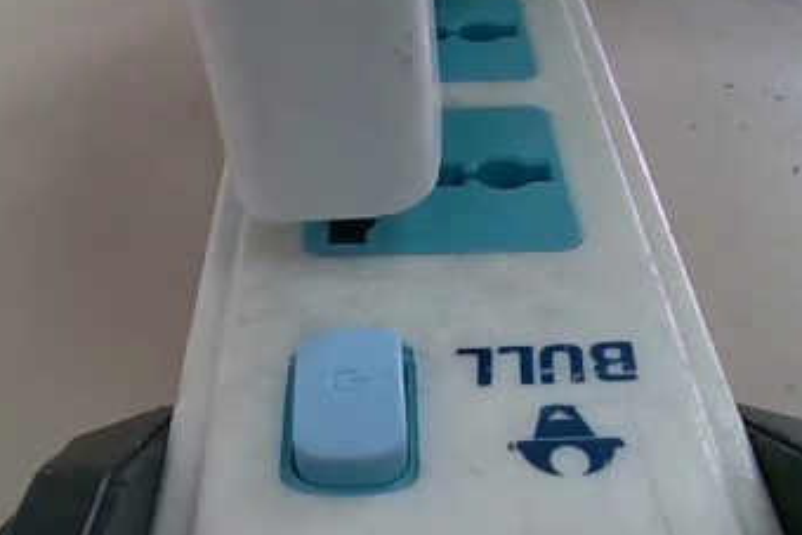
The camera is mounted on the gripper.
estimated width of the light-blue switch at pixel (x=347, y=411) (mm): 11
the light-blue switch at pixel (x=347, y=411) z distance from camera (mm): 87
